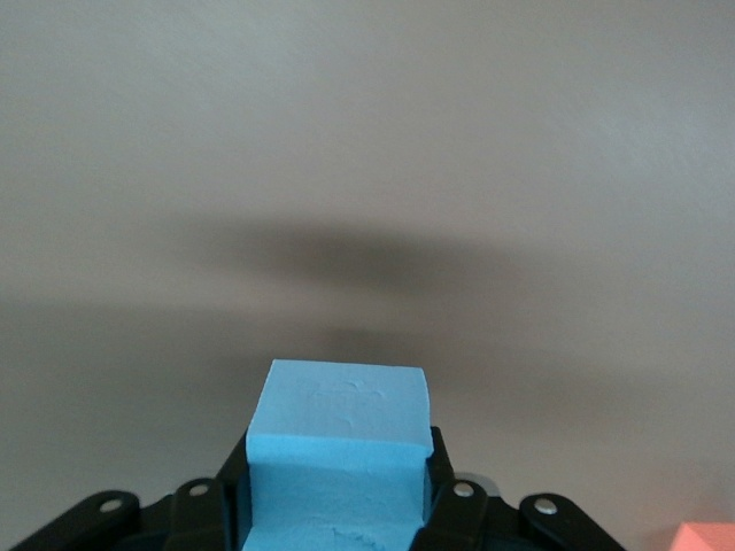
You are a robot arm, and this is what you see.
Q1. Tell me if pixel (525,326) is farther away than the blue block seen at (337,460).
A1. Yes.

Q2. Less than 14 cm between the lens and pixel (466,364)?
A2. No.

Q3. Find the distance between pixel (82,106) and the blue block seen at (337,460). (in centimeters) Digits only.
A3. 22.6

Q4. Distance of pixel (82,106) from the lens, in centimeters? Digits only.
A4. 23.1

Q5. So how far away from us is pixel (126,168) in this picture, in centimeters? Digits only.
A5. 24.4

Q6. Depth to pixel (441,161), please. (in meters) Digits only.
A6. 0.263

